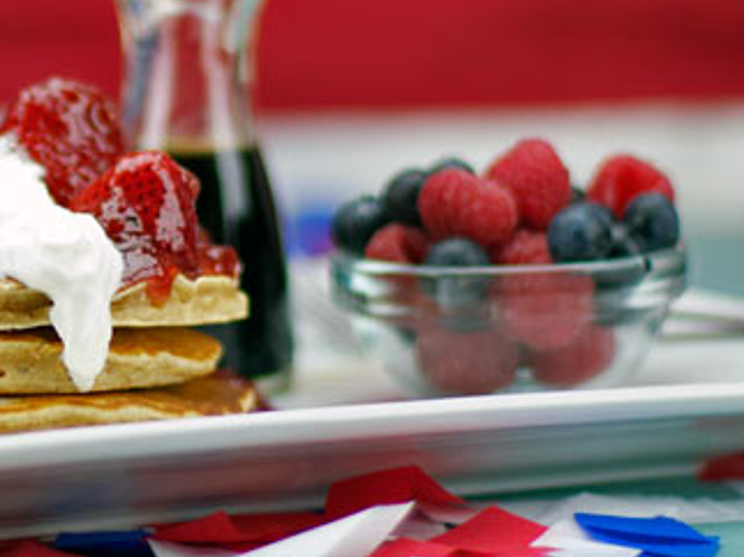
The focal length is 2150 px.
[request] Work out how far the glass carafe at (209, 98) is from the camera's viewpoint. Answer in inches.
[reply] 19.3 inches
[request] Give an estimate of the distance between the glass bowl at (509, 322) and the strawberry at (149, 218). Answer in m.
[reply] 0.084 metres
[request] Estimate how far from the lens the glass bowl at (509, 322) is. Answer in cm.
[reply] 44.2 centimetres
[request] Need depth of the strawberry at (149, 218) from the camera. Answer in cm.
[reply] 40.9 centimetres
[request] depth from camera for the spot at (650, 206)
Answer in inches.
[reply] 17.9 inches
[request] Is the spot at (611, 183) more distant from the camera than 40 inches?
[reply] no
